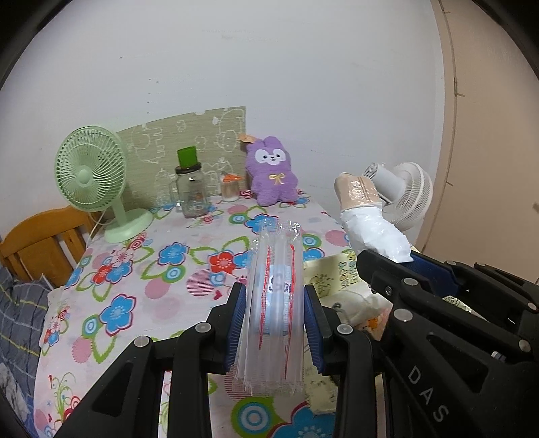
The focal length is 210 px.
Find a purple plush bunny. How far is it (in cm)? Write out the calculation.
Position in the image: (271, 172)
Opposite edges: (249, 176), (291, 166)
Apparent size = sqrt((291 - 249)**2 + (176 - 166)**2) = 43 px
True size ~ 12.4 cm
Distance from the camera = focal length * true size / apparent size = 210 * 12.4 / 43 = 60.6 cm
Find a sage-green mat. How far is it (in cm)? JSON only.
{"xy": [189, 142], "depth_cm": 55.5}
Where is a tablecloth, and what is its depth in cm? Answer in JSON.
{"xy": [141, 270], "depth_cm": 36.6}
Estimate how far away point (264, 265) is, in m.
0.118
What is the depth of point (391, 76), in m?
0.568
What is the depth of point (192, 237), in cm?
46.3
